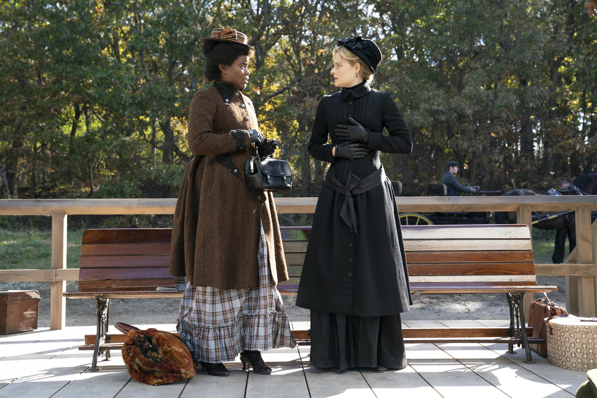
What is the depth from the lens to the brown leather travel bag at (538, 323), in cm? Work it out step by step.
Edges: (554, 302), (531, 349)
Real size across the view: about 31.5 cm
Size in pixels = sqrt((554 - 531)^2 + (349 - 302)^2) = 52 px
Focal length: about 510 px
Depth = focal length * real size / size in pixels = 510 * 31.5 / 52 = 308.9 cm
